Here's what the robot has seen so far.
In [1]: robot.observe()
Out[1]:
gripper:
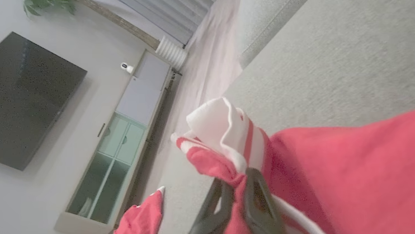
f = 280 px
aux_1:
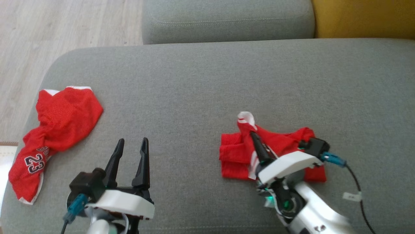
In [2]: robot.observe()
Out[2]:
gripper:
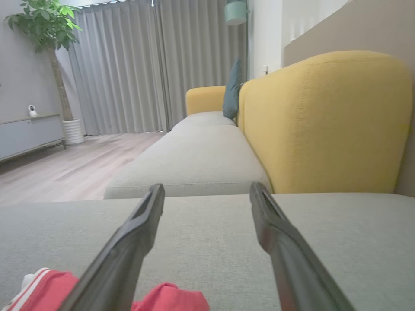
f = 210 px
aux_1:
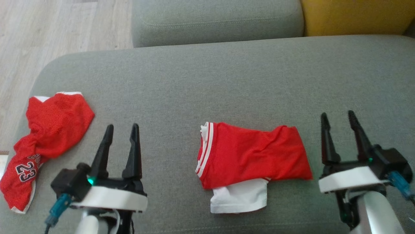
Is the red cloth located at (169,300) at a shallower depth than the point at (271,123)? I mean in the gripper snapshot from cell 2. yes
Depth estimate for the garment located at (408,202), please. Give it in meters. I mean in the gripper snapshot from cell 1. 0.10 m
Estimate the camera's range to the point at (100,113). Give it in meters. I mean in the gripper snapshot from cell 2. 3.95 m
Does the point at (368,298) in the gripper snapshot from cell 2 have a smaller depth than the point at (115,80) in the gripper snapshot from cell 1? yes
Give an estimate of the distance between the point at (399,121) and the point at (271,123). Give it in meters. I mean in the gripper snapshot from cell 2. 0.33 m
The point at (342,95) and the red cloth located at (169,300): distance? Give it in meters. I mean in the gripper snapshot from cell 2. 0.56 m
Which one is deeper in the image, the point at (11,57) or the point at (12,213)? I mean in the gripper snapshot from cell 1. the point at (11,57)
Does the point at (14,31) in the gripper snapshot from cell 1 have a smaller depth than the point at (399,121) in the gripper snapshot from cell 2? no
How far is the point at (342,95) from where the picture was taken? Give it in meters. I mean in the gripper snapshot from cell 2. 0.52 m
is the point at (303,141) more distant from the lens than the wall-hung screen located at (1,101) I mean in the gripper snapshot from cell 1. no
